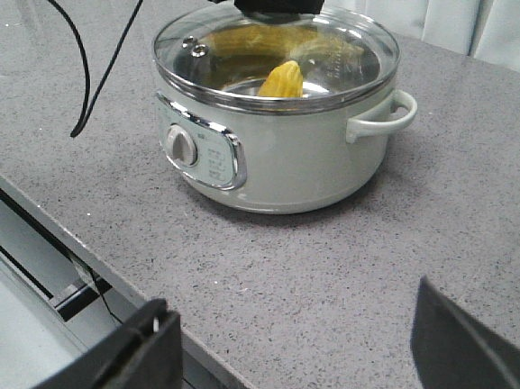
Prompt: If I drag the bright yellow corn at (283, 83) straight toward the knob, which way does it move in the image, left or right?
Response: Left

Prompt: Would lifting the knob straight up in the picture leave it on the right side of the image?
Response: No

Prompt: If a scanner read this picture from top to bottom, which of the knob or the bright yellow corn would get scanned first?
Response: The bright yellow corn

